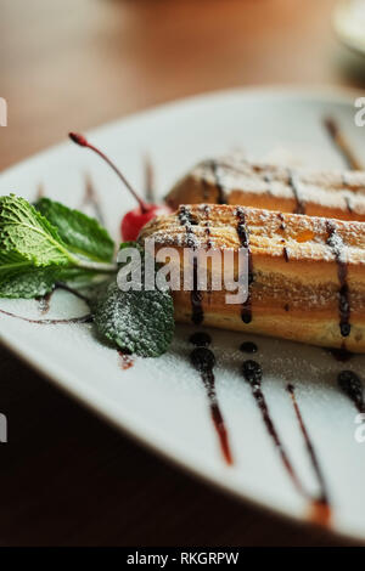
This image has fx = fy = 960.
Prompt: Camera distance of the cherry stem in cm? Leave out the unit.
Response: 40.3

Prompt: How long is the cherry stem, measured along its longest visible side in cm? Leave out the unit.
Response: 4.3

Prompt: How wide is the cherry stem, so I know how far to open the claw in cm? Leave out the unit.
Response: 0.2

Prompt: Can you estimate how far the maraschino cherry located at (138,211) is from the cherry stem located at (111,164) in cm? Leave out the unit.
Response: 2.8

